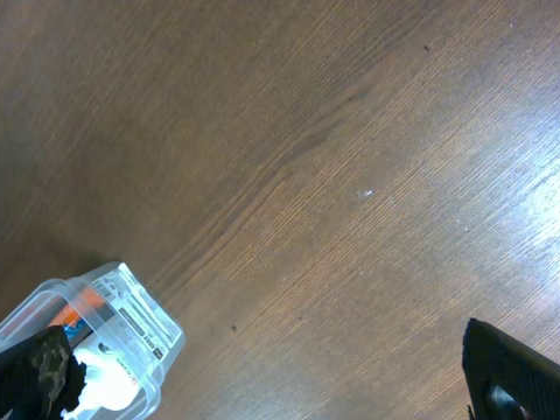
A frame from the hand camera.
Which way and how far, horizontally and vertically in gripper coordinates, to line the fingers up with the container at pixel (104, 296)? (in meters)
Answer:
left: 0.131 meters and down: 0.137 meters
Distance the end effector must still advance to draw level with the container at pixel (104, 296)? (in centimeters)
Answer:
about 19.6 centimeters
